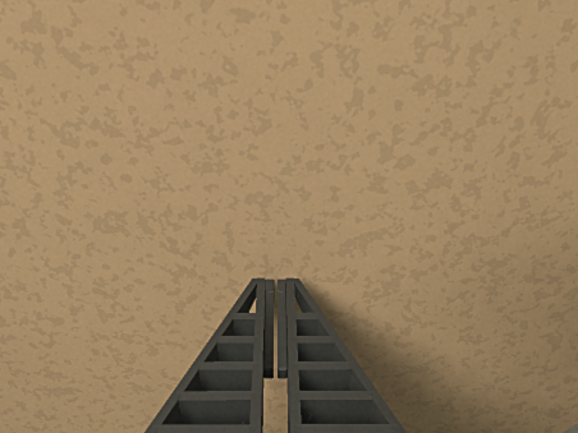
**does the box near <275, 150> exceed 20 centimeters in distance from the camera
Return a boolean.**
false

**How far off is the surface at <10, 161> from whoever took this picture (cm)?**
13.6 centimeters

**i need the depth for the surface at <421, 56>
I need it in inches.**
4.7 inches

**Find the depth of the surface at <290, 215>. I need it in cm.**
14.4 centimeters

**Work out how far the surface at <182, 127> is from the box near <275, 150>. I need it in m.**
0.023 meters

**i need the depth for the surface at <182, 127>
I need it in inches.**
5.1 inches

